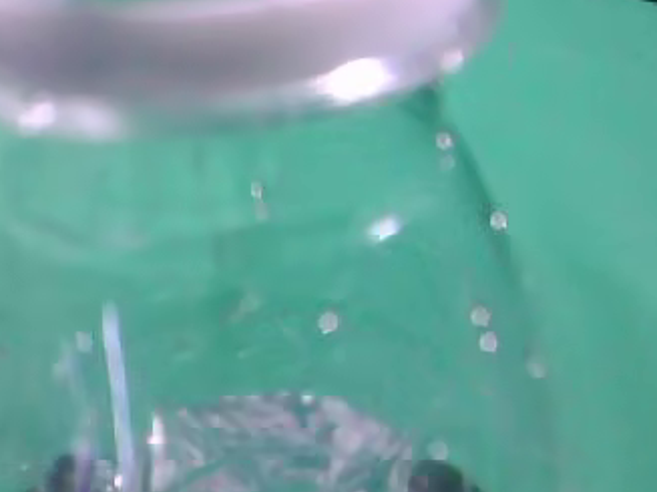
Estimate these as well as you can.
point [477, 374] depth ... 33.1 cm
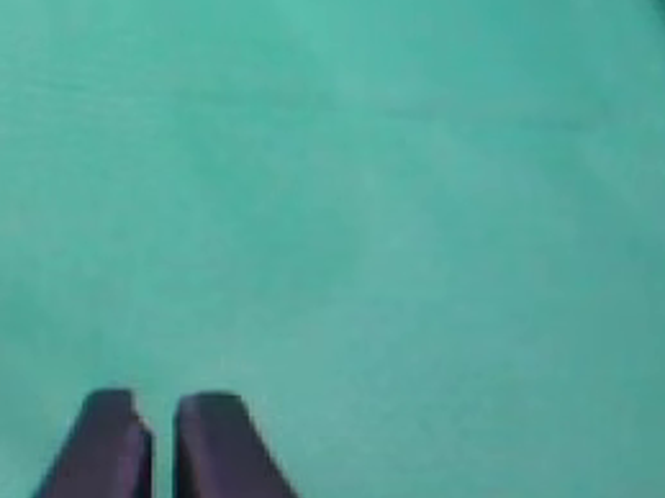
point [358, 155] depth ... 37.6 cm
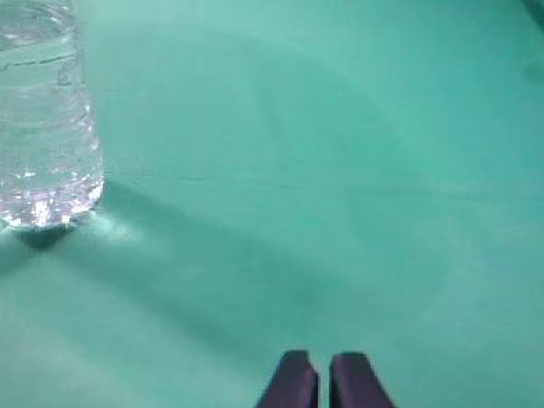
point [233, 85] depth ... 48.3 cm
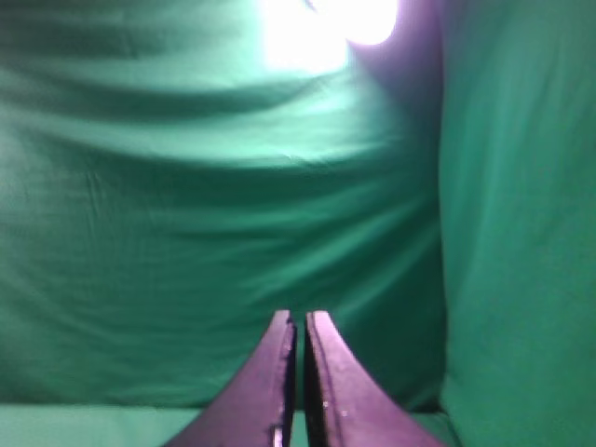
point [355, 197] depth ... 71.1 cm
